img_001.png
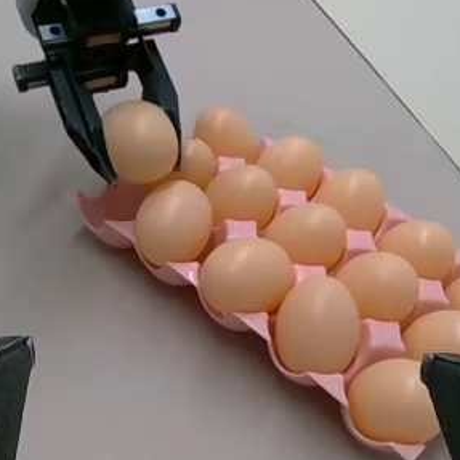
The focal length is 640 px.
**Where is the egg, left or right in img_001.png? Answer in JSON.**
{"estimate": "right"}

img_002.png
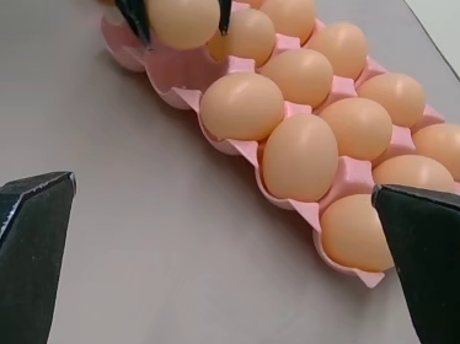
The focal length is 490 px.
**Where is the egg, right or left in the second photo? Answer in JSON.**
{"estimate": "right"}

